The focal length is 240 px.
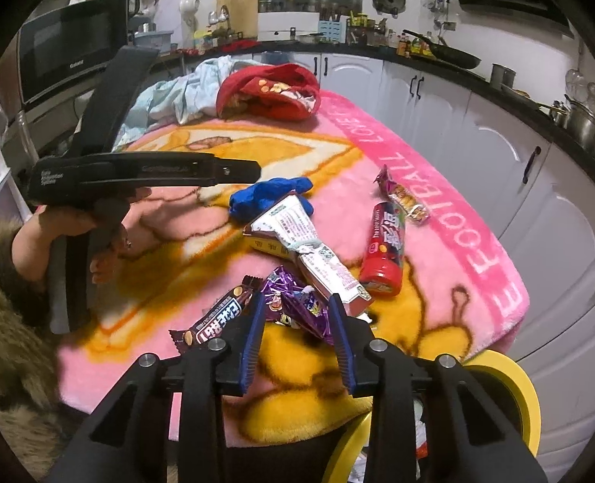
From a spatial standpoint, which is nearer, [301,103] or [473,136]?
[301,103]

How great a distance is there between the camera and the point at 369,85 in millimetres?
1235

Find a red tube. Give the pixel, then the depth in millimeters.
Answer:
[385,252], 171 millimeters

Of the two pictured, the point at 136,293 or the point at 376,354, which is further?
the point at 136,293

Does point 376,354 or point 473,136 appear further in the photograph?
point 473,136

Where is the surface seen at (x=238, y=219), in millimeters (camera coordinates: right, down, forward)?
(-58, -22, 224)

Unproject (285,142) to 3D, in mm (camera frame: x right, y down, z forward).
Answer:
(-19, -158, 352)

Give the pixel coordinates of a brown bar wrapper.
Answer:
(219,320)

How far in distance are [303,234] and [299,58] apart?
1.44 m

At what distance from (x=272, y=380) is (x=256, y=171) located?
0.15m

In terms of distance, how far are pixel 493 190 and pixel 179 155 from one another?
87.1 cm

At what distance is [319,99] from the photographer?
0.39m

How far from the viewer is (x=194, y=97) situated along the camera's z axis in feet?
1.34

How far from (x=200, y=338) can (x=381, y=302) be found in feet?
0.44

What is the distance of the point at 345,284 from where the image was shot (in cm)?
15.3

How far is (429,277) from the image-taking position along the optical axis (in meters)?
0.18

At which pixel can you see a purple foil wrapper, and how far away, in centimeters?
[299,313], 13.2 centimeters

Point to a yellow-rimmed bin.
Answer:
(506, 378)

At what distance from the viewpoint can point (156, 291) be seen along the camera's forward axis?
0.17 metres

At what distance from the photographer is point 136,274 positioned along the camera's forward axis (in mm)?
181

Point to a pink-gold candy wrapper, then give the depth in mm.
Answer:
[402,198], 245 mm

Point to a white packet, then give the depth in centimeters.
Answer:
(299,236), 18.2 centimeters

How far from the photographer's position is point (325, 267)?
159 mm
